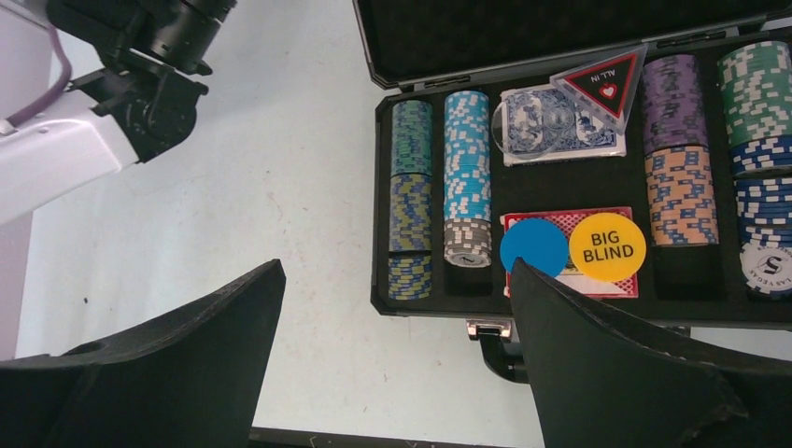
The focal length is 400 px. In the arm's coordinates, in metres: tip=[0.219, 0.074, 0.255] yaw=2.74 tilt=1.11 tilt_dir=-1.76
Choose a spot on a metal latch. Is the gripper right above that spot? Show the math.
Metal latch: pixel (490, 329)
Spot straight below the gripper: (493, 284)
Gap right in the image ≈ -0.003 m
Gap up in the image ≈ -0.037 m
Image right, in the arm's axes = (cos(yaw), sin(yaw)) = (cos(2.74), sin(2.74)) = (-0.920, 0.391)
Image up, in the arm's axes = (-sin(yaw), cos(yaw)) = (-0.391, -0.920)
Move = gap right · image right + gap up · image up = -0.003 · (-0.920, 0.391) + (-0.037) · (-0.391, -0.920) = (0.017, 0.033) m
New position = tip + move = (0.219, 0.074) + (0.017, 0.033) = (0.236, 0.107) m
Length of the move = √(0.017² + 0.033²) = 0.037 m
Lined up (within 0.02 m)? 0.037 ≥ 0.02, so no
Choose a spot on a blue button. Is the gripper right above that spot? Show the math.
Blue button: pixel (534, 245)
Spot straight below the gripper: (493, 284)
Gap right in the image ≈ 0.036 m
Gap up in the image ≈ 0.028 m
Image right, in the arm's axes = (cos(yaw), sin(yaw)) = (cos(2.74), sin(2.74)) = (-0.920, 0.391)
Image up, in the arm's axes = (-sin(yaw), cos(yaw)) = (-0.391, -0.920)
Move = gap right · image right + gap up · image up = 0.036 · (-0.920, 0.391) + 0.028 · (-0.391, -0.920) = (-0.044, -0.012) m
New position = tip + move = (0.219, 0.074) + (-0.044, -0.012) = (0.175, 0.062) m
Length of the move = √((-0.044)² + (-0.012)²) = 0.046 m
Lined up (within 0.02 m)? 0.046 ≥ 0.02, so no
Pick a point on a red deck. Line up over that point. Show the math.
Red deck: pixel (598, 285)
Spot straight below the gripper: (493, 284)
Gap right in the image ≈ 0.078 m
Gap up in the image ≈ -0.003 m
Image right, in the arm's axes = (cos(yaw), sin(yaw)) = (cos(2.74), sin(2.74)) = (-0.920, 0.391)
Image up, in the arm's axes = (-sin(yaw), cos(yaw)) = (-0.391, -0.920)
Move = gap right · image right + gap up · image up = 0.078 · (-0.920, 0.391) + (-0.003) · (-0.391, -0.920) = (-0.071, 0.033) m
New position = tip + move = (0.219, 0.074) + (-0.071, 0.033) = (0.148, 0.107) m
Length of the move = √((-0.071)² + 0.033²) = 0.078 m
Lined up already (within 0.02 m)? 0.078 ≥ 0.02, so no
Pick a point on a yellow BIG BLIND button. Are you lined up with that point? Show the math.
Yellow BIG BLIND button: pixel (608, 246)
Spot straight below the gripper: (493, 284)
Gap right in the image ≈ 0.087 m
Gap up in the image ≈ 0.024 m
Image right, in the arm's axes = (cos(yaw), sin(yaw)) = (cos(2.74), sin(2.74)) = (-0.920, 0.391)
Image up, in the arm's axes = (-sin(yaw), cos(yaw)) = (-0.391, -0.920)
Move = gap right · image right + gap up · image up = 0.087 · (-0.920, 0.391) + 0.024 · (-0.391, -0.920) = (-0.089, 0.012) m
New position = tip + move = (0.219, 0.074) + (-0.089, 0.012) = (0.130, 0.086) m
Length of the move = √((-0.089)² + 0.012²) = 0.090 m
Lined up (within 0.02 m)? 0.090 ≥ 0.02, so no
